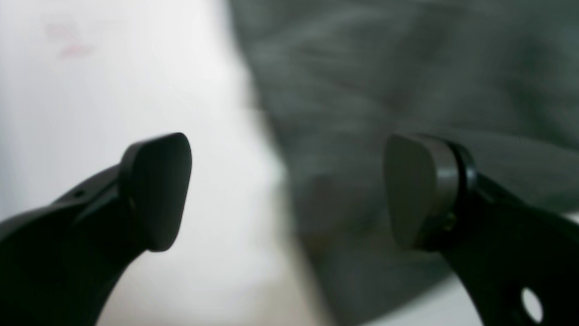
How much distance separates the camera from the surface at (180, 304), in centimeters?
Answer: 23.1cm
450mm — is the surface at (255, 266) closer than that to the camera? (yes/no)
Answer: yes
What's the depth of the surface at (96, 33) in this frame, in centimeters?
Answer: 26.2cm
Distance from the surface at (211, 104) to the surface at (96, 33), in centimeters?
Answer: 15.6cm
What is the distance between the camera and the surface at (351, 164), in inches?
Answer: 6.4in
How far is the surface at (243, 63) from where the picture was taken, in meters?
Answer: 0.191m
